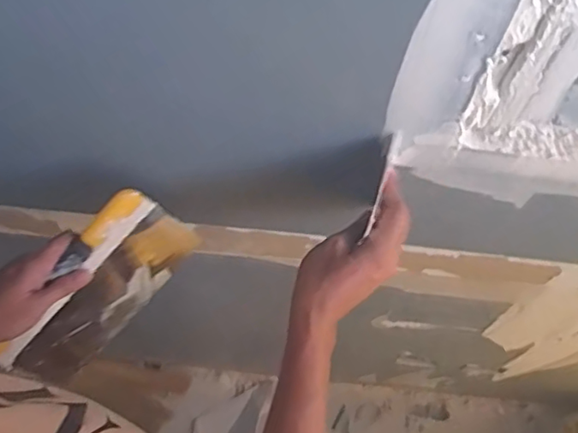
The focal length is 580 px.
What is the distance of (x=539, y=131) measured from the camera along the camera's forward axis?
555 millimetres

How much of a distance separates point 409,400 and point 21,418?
1.31 meters

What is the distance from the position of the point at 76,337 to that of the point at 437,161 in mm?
459

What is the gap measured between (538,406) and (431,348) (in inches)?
20.09

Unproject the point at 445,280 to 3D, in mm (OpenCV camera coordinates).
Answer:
(241, 98, 892)

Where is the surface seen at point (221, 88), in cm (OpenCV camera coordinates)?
(-7.7, -14.6, 66.9)

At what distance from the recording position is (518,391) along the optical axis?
5.076 feet

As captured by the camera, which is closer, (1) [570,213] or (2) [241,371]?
(1) [570,213]

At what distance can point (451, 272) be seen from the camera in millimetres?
864

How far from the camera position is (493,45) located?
461 millimetres

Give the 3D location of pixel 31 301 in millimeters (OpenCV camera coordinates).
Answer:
(-265, 88, 608)

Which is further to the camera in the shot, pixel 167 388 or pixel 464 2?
pixel 167 388

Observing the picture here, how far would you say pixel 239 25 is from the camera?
631mm

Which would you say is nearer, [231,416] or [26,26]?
[26,26]

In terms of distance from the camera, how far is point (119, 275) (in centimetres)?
67.9

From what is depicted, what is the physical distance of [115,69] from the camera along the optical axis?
663 millimetres

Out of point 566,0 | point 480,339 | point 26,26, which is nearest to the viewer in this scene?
point 566,0

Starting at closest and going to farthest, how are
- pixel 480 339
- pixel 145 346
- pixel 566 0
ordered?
1. pixel 566 0
2. pixel 480 339
3. pixel 145 346

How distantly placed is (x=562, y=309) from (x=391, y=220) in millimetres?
535

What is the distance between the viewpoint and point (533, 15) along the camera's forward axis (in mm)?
434

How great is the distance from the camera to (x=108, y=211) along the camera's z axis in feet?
2.06

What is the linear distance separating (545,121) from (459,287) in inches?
16.60

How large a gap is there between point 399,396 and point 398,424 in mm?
71
